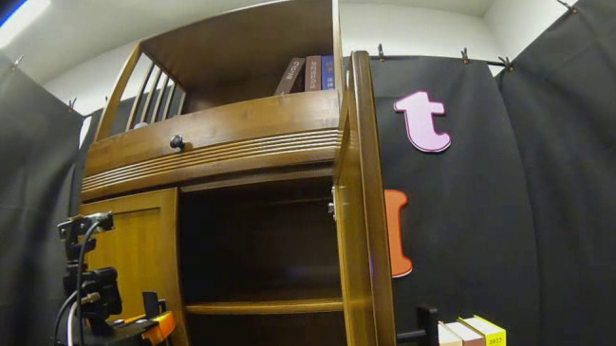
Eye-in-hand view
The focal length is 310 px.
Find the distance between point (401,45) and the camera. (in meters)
1.759 meters
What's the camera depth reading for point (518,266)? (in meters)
0.734 meters
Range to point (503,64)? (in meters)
1.101 meters
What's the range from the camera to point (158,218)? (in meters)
0.477 meters
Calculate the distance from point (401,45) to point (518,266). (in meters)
1.646 meters
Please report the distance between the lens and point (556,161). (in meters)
0.756 meters
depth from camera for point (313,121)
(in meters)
0.482 meters
